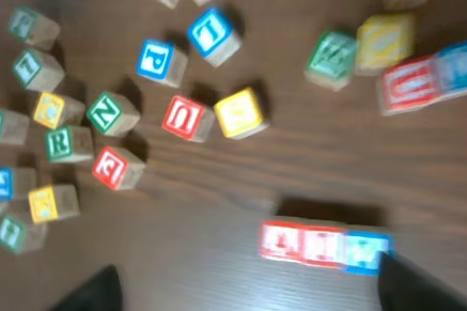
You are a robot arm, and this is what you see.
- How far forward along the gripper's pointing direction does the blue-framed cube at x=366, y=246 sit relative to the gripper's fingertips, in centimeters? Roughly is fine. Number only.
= 13
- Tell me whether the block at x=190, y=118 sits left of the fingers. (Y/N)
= Y.
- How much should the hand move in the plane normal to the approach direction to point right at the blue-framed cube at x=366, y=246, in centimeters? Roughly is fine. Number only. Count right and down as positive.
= 9, 9
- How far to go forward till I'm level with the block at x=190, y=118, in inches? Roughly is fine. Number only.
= 8
